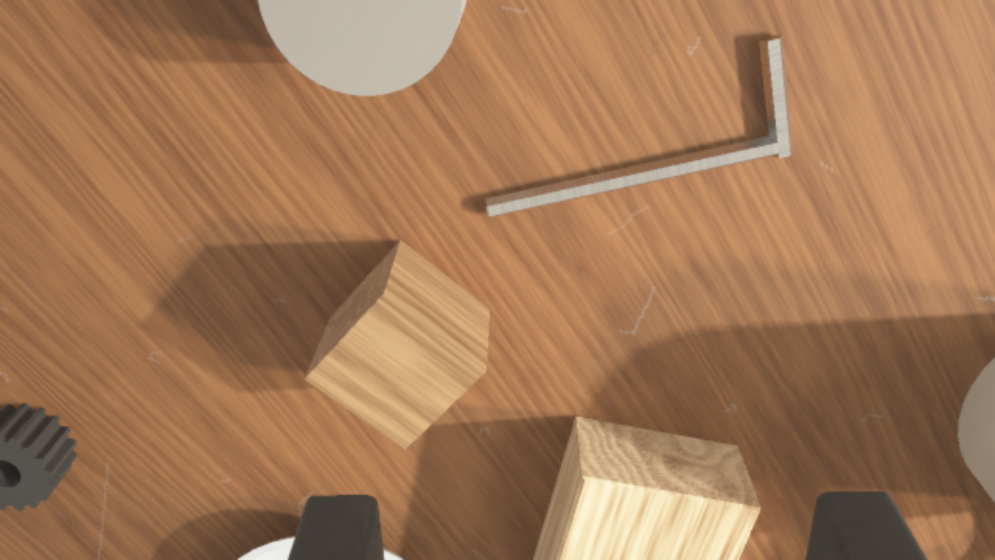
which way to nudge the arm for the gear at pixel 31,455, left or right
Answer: Left.
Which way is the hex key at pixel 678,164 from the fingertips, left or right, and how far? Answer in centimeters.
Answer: Roughly 3.2 centimetres right.
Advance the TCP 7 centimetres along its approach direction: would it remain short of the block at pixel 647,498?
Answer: yes
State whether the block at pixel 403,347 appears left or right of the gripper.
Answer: From what I can see, left.
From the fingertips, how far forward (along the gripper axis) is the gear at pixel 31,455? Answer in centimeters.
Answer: About 10.8 centimetres, forward only.
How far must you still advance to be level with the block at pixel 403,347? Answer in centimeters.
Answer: 9.2 centimetres ahead.
